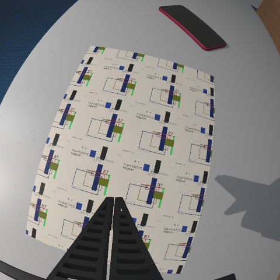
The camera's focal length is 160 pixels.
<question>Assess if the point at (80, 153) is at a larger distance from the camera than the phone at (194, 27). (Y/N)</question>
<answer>N.</answer>
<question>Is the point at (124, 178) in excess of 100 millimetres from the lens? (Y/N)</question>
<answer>Y.</answer>
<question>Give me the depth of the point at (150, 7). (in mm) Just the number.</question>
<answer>264</answer>
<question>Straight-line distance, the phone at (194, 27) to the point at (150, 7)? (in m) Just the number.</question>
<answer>0.112</answer>
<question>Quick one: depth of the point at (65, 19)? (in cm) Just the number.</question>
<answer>23.4</answer>
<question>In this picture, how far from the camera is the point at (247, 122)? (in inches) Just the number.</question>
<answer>8.3</answer>
